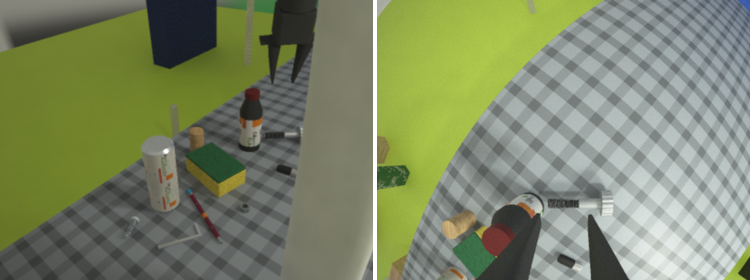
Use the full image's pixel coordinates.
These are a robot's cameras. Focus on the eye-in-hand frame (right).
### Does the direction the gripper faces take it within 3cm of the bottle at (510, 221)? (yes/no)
no

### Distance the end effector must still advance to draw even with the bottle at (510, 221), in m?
about 0.022m

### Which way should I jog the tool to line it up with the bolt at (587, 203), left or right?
right

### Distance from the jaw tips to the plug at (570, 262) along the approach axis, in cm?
about 9.2cm

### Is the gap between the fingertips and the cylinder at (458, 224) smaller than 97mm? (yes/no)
no

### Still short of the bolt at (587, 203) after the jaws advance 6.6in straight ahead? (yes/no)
no

